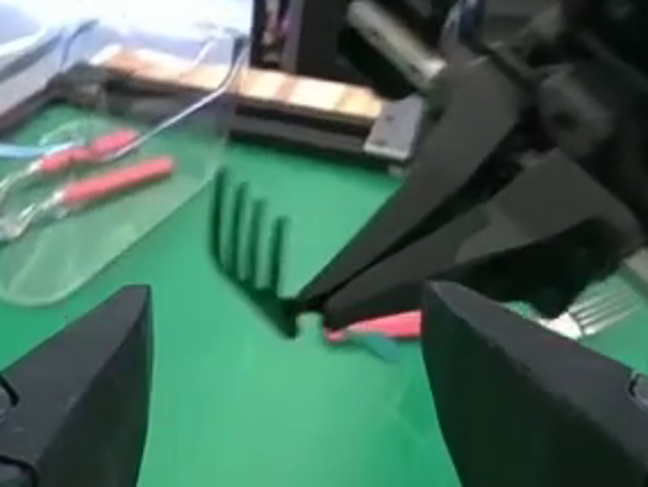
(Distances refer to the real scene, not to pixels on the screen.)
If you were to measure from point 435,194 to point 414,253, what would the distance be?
19 millimetres

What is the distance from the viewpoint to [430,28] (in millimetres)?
256

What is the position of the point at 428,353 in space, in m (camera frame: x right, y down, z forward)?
(0.014, 0.015, 0.109)

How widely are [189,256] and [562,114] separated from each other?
29.8 cm

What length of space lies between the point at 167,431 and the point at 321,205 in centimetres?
23.7

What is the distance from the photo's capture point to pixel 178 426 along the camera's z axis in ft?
1.149

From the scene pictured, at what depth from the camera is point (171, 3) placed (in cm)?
349.6

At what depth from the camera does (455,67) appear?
235mm

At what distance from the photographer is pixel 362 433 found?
0.364m

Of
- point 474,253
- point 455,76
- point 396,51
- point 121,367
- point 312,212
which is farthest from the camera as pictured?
point 312,212

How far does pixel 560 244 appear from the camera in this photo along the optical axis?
0.206 metres

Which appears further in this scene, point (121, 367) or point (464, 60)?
point (464, 60)

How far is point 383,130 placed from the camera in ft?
2.036

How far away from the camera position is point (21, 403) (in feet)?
0.219

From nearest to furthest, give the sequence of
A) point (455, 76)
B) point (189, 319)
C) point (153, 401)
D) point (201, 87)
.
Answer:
point (455, 76) < point (153, 401) < point (189, 319) < point (201, 87)

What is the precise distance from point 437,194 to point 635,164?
5.4 cm

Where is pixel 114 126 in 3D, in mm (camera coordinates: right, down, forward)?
(-179, -100, 608)

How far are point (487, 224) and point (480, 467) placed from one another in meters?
0.120

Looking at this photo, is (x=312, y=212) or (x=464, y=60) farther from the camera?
(x=312, y=212)

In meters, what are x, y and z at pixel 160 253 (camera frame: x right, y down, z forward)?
(-0.106, 0.007, 0.466)

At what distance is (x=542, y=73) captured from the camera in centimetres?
22.3

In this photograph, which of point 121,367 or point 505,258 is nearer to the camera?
point 121,367

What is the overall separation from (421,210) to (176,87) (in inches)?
19.07
